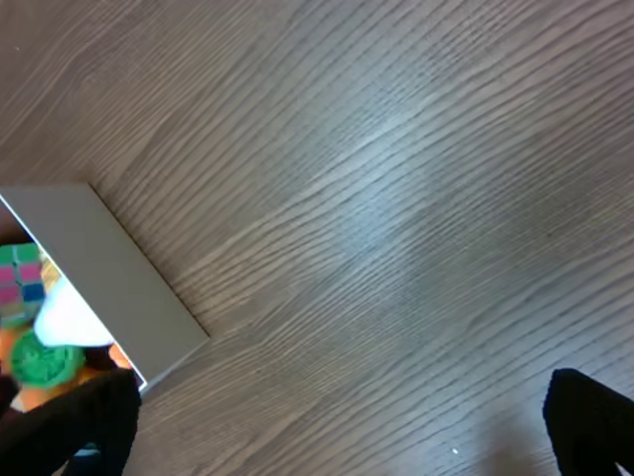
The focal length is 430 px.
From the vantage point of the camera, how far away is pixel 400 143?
33.0 cm

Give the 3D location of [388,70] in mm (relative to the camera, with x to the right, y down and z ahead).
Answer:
(55, -128, 324)

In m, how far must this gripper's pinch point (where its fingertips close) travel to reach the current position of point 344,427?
0.32

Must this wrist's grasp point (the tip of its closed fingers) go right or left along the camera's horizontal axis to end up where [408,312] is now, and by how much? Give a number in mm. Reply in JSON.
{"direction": "right", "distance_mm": 72}

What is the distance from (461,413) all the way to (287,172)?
0.25 m

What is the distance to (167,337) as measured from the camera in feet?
1.24

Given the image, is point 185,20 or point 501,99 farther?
point 185,20

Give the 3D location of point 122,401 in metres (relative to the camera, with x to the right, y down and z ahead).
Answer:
(-0.041, 0.034, 0.092)

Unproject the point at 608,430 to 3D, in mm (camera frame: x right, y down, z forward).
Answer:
(49, 33, 70)

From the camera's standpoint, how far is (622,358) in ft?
1.01

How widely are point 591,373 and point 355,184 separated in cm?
23.2

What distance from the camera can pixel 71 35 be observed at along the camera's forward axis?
1.301ft

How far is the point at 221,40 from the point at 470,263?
0.27m

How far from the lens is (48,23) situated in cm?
40.2

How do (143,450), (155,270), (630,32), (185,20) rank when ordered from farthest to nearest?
1. (143,450)
2. (155,270)
3. (185,20)
4. (630,32)

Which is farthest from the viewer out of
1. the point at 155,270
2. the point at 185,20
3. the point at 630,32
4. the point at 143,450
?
the point at 143,450

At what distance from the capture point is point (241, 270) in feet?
1.26

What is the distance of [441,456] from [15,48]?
541 mm

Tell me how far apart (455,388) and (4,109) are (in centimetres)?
49.7

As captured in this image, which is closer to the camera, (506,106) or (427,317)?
(506,106)

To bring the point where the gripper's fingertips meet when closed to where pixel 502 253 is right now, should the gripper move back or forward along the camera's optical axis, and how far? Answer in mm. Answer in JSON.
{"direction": "forward", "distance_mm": 226}

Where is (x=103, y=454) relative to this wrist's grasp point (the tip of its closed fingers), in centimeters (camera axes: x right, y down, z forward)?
(-4.6, 0.9, -0.8)

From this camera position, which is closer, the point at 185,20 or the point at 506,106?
the point at 506,106

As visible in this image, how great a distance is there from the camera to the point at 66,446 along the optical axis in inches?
2.96

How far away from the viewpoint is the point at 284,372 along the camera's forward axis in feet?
1.28

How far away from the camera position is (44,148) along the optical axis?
42.5 cm

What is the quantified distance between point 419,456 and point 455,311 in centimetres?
13.5
